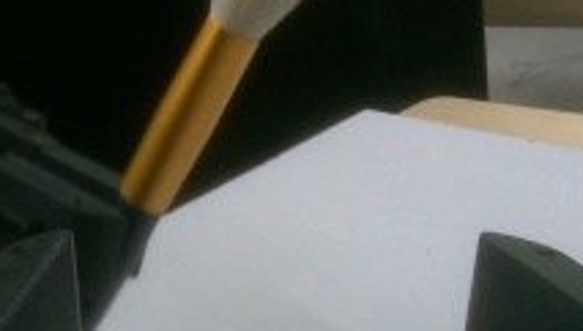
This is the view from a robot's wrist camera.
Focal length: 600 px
Prompt: What distance is the brush seen at (x=187, y=138) from the camera at (cm)? Reply in plain English.
Response: Maybe 13.3 centimetres.

Prompt: Point (x=264, y=288) closer than point (x=447, y=105)? Return a boolean.
Response: True

Prompt: How far into the scene is point (x=409, y=56), counting from the camera (cm)? Reply in plain English.
Response: Close to 144.4 centimetres.

Prompt: What's the z-distance of point (x=381, y=31) from the camera (cm)? Reply in plain English.
Response: Looks like 145.2 centimetres.

Prompt: Please determine how far apart the brush seen at (x=187, y=138) and point (x=455, y=25) are. Report lengths in cm. Reply in plain English.
Response: Somewhere around 131.9 centimetres.

Prompt: What's the depth to point (x=556, y=80) (cm)? Reply in plain English.
Response: 226.0 centimetres from the camera.

Prompt: For this image, is point (x=455, y=25) less than 90 centimetres away from the camera? Return a boolean.
Response: False

Prompt: distance camera point (x=436, y=105)
Report lengths in cm. Reply in plain English.
Response: Point (x=436, y=105) sits about 67.4 centimetres away.

